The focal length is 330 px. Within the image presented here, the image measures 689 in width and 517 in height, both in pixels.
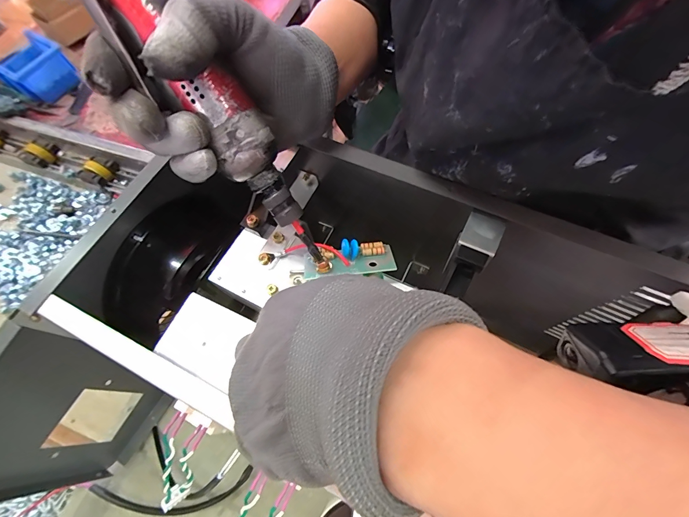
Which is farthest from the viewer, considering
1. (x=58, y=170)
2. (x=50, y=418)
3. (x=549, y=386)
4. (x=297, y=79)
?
(x=58, y=170)

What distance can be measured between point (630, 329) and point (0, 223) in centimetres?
92.8

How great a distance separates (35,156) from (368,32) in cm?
73.4

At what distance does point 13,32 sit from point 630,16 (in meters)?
1.341

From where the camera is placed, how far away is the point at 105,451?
364 millimetres

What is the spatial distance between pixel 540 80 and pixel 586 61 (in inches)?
0.60

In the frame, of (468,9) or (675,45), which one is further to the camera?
(468,9)

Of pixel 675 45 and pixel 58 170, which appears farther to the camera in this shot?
pixel 58 170

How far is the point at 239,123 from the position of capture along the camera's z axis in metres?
0.181

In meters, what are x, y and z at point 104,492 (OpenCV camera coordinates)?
(-0.269, 0.263, 0.377)

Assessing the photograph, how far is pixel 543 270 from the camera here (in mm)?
306

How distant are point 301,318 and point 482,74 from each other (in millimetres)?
121

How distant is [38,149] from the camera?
2.148 feet

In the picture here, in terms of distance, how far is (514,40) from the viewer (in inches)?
4.58

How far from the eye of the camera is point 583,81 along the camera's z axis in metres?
0.106

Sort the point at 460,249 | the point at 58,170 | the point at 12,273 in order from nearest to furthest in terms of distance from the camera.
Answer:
the point at 460,249 → the point at 12,273 → the point at 58,170

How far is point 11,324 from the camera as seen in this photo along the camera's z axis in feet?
0.741

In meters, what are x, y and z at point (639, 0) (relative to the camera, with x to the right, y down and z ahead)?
(0.118, -0.103, 0.133)

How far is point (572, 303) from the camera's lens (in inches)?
12.29

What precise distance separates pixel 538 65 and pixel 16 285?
790 mm

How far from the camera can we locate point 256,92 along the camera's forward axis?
193 mm

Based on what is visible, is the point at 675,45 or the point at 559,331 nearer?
the point at 675,45

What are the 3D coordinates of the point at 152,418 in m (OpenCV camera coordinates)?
(-0.230, 0.191, 0.401)
